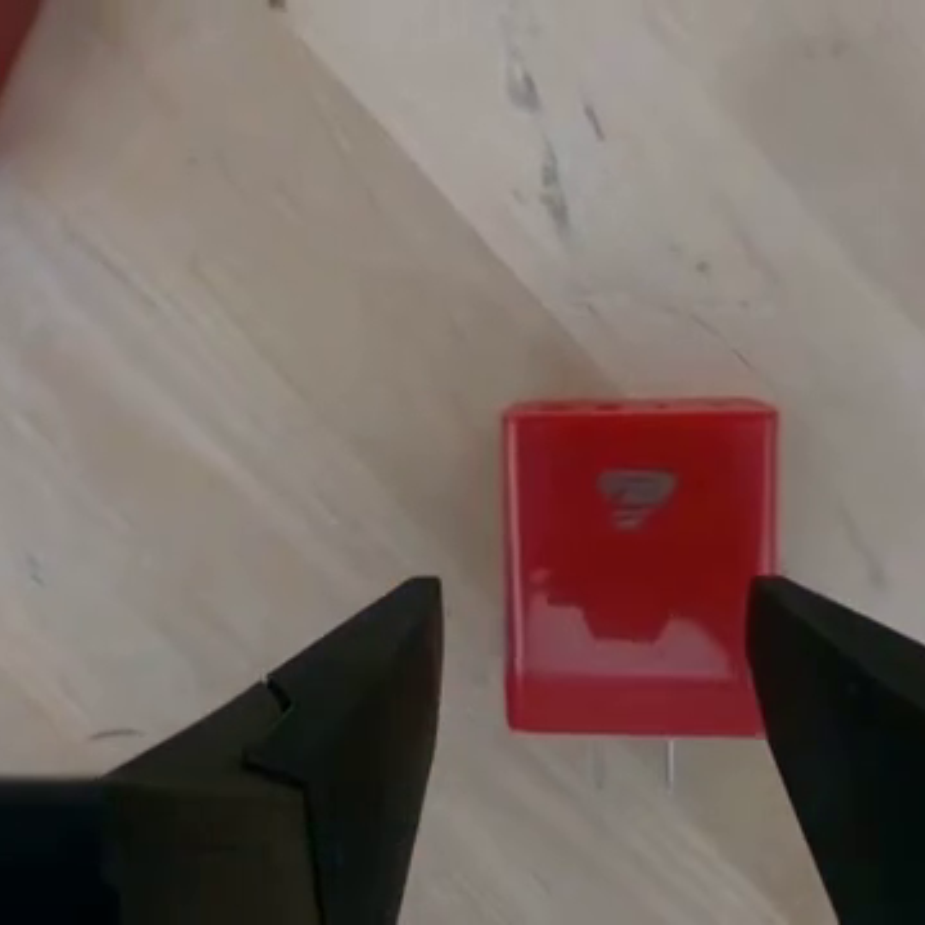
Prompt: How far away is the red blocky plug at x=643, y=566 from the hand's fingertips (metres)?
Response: Approximately 0.028 m.

